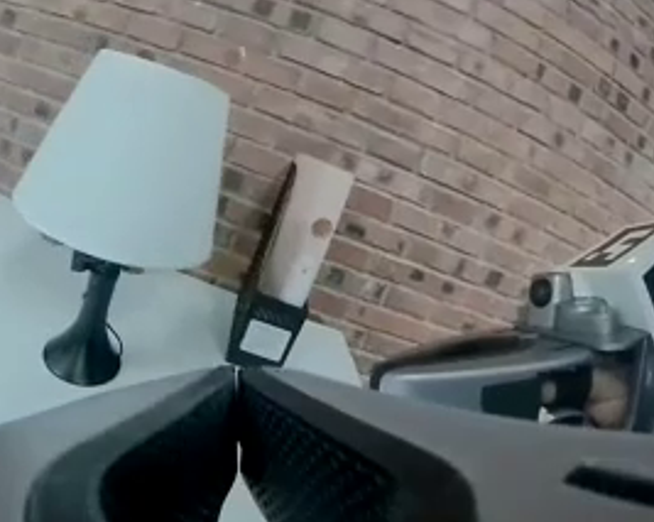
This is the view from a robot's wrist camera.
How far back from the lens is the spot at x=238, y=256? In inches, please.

30.1 inches.

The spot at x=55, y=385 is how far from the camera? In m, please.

0.346 meters.

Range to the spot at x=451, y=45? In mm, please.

690 millimeters.

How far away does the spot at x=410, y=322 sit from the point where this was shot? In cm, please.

87.8 centimeters.

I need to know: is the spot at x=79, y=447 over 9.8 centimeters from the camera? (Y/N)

N.

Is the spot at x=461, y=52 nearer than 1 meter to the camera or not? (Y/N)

Y.

